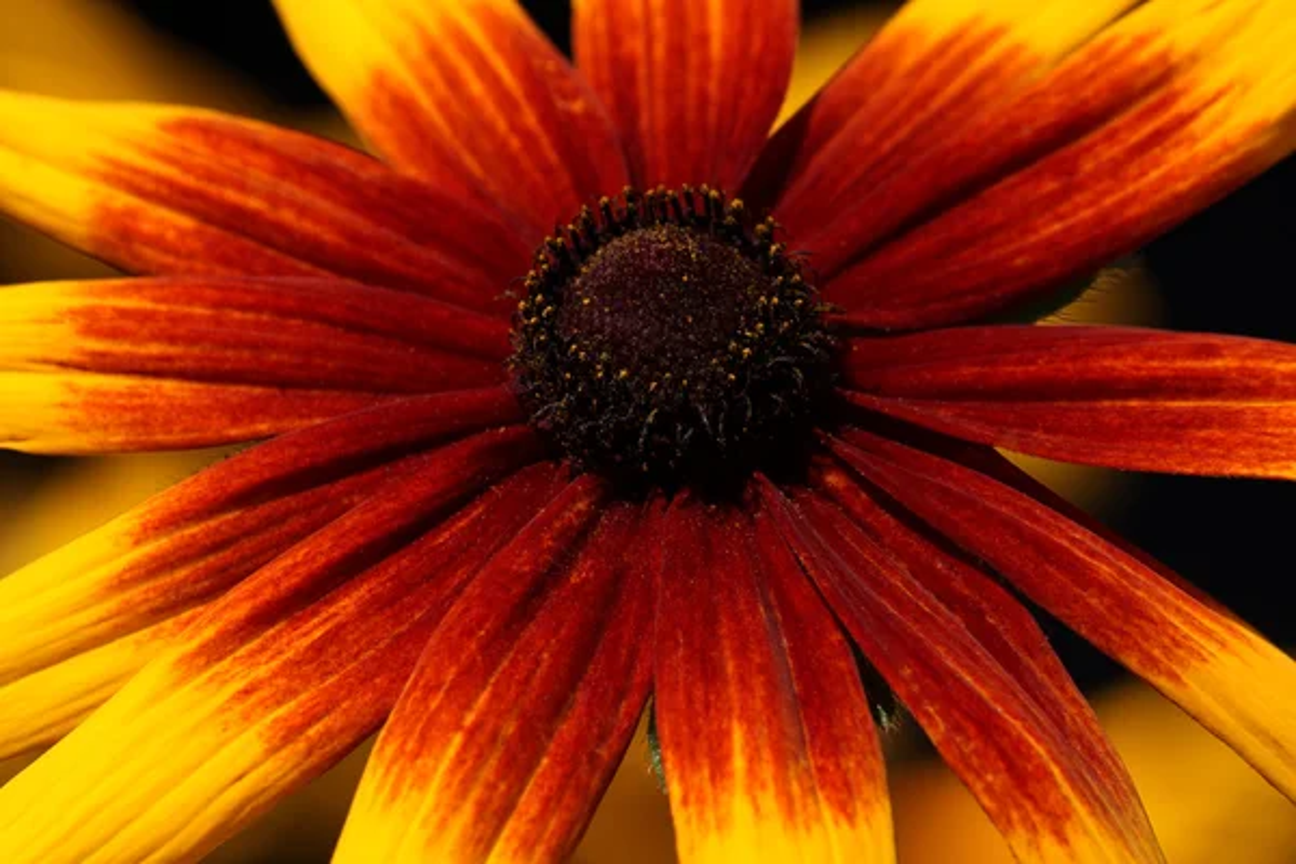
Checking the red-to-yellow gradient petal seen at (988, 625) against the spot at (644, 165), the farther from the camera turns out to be the spot at (644, 165).
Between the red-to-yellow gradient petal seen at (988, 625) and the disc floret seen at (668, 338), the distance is 0.024 m.
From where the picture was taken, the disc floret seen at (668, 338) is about 0.134 m away.
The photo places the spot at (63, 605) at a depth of 0.128 m.
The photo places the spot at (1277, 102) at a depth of 0.131 m.
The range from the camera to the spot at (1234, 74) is 0.133 m.
